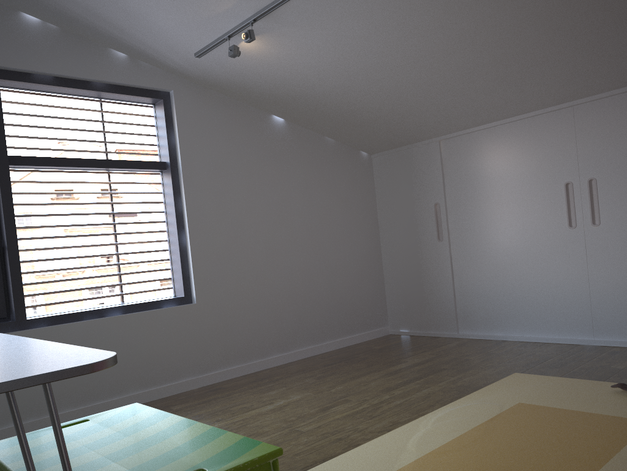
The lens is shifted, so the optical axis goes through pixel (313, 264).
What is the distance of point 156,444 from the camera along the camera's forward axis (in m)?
1.43

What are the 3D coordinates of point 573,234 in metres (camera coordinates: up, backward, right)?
(0.23, -3.99, 1.91)

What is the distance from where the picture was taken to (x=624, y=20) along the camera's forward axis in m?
2.91

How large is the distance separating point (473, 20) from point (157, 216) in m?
2.43

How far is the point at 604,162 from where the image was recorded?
379 centimetres

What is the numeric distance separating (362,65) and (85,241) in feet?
7.09

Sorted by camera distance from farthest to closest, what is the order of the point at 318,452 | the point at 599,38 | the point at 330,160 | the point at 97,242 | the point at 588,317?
the point at 330,160, the point at 588,317, the point at 97,242, the point at 599,38, the point at 318,452

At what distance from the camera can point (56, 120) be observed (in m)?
3.49

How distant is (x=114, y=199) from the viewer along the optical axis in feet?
12.2

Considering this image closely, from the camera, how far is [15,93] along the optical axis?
10.9ft

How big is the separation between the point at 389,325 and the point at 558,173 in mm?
2108

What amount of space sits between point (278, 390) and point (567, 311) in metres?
2.25

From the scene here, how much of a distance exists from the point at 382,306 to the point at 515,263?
140 centimetres

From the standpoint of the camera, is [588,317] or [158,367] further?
[588,317]

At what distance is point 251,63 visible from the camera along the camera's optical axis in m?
3.64

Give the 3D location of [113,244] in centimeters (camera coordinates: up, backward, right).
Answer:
(14, -370, -136)

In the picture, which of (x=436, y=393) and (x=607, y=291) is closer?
(x=436, y=393)

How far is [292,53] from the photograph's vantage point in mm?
3474

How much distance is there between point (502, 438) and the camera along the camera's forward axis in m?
2.32

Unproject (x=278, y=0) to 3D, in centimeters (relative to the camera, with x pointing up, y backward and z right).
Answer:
(142, -291, -19)

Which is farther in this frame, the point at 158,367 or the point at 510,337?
the point at 510,337

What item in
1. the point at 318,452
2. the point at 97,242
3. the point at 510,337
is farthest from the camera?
the point at 510,337

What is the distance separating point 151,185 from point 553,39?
2766 millimetres
